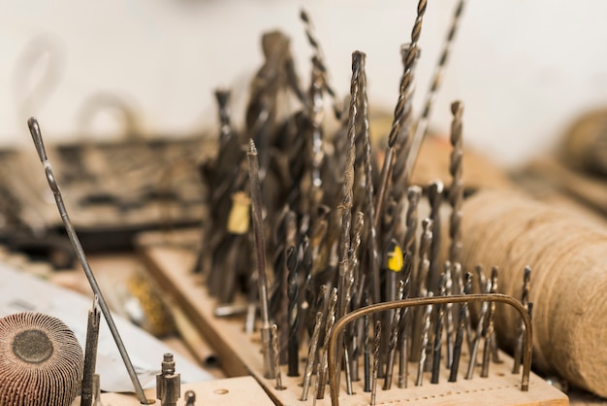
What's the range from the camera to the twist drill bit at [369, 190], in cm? 71.9 cm
